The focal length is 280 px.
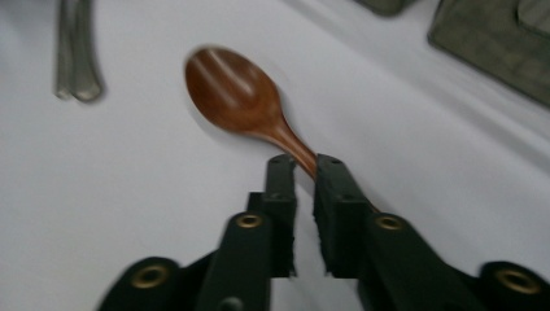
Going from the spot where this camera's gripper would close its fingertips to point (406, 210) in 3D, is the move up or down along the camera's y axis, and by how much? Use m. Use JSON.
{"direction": "down", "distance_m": 0.018}

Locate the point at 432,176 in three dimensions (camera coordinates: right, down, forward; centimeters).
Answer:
(7.2, 1.0, 12.8)

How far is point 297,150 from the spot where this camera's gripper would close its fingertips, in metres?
0.015

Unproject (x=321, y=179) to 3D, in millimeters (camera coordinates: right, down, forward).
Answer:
(14, 7, 86)

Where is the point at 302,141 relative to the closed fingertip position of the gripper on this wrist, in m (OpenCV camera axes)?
(0.005, -0.013, 0.030)

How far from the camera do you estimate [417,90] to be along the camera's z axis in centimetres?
15.0

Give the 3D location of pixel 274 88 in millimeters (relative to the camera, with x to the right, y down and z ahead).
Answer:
(0, -35, 148)

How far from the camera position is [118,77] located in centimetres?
18.9

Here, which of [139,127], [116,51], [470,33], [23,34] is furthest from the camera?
[23,34]

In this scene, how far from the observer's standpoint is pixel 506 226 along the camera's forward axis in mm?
115

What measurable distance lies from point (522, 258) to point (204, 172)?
0.141m

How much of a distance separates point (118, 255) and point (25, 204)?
7.0 cm

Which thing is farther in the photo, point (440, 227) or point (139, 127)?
point (139, 127)

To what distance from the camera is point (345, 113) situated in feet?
0.494

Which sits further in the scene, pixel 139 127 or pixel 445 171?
pixel 139 127

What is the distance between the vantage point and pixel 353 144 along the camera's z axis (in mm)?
142

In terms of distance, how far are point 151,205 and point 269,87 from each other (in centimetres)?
8.6

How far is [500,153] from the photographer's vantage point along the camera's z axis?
128 millimetres

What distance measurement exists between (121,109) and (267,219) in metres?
0.150

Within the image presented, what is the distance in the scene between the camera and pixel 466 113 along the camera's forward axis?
0.459ft

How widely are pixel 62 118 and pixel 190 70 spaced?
96mm

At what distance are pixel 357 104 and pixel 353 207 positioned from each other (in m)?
0.094

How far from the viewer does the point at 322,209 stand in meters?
0.081

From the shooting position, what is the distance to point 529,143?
12.8 cm

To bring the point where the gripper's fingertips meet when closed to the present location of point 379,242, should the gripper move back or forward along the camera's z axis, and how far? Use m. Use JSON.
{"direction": "back", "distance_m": 0.051}

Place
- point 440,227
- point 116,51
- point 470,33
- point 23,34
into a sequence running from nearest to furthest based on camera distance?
point 440,227
point 470,33
point 116,51
point 23,34

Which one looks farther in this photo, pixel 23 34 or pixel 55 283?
pixel 23 34
